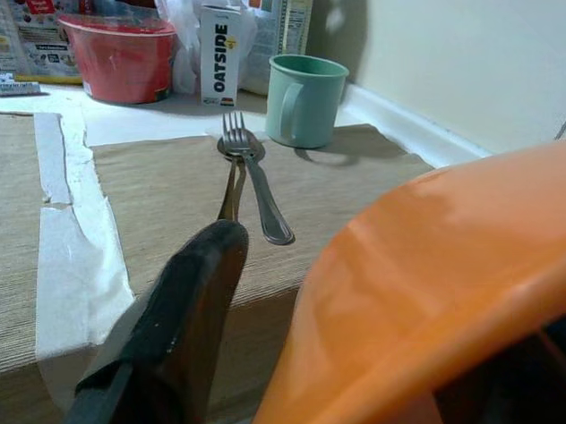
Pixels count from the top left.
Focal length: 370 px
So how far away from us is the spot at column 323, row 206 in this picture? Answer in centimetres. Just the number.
30.5

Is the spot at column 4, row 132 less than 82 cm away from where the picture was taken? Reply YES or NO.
YES

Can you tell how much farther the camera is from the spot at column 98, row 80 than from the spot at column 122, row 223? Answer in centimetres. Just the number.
17.1

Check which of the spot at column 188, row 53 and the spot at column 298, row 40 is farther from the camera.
spot at column 298, row 40

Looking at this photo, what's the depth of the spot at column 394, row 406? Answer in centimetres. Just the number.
5.6

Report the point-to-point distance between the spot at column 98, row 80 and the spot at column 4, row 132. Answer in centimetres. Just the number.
12.5

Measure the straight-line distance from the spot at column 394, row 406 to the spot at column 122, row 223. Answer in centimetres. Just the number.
23.8

